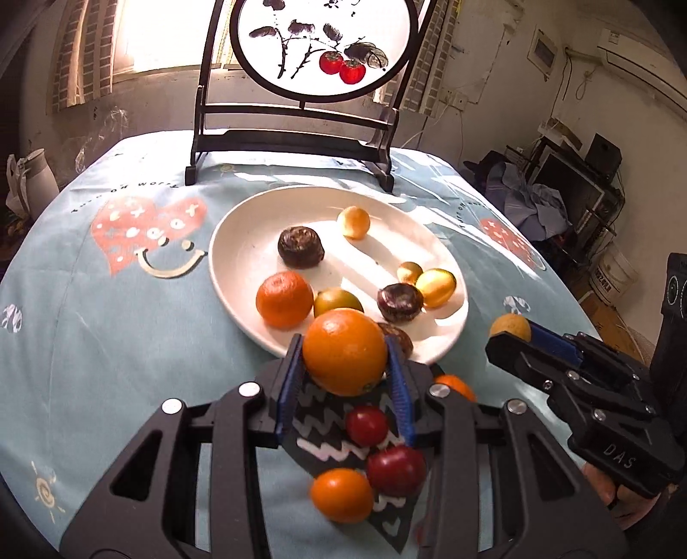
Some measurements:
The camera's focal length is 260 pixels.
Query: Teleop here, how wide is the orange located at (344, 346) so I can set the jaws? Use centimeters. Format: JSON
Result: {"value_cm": 3.5}
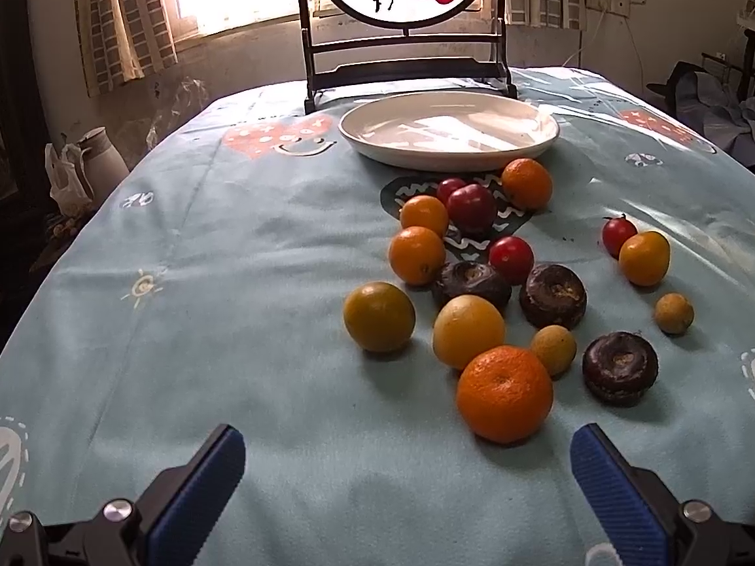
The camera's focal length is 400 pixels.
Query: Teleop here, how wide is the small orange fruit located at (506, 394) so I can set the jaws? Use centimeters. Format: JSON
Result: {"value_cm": 4.3}
